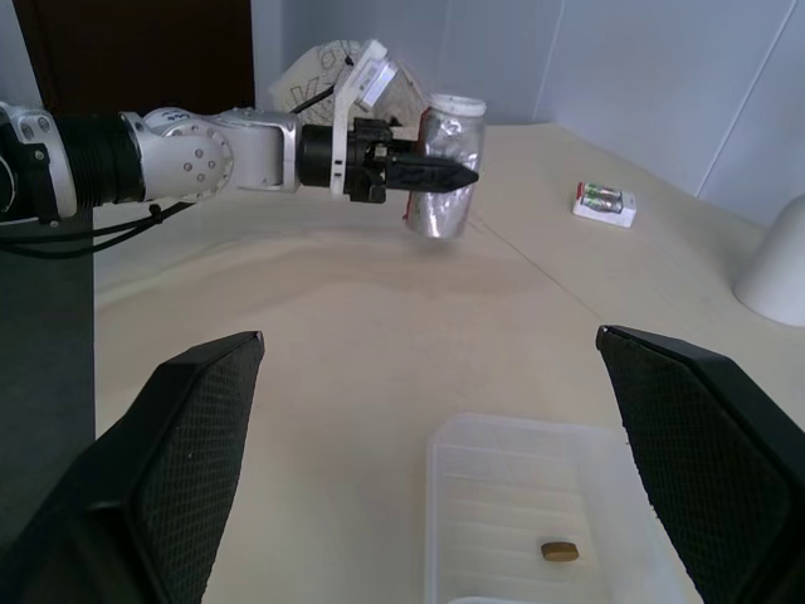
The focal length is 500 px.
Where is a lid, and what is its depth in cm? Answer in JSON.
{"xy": [459, 106], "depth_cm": 37.8}
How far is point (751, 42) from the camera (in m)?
0.67
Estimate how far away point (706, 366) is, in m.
0.07
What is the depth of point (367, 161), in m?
0.38
